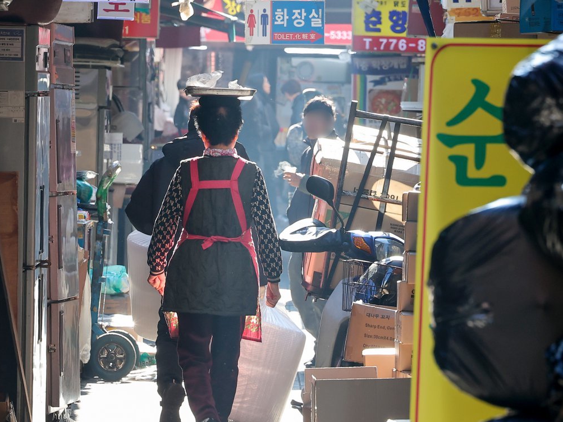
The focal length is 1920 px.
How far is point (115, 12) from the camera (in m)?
18.437
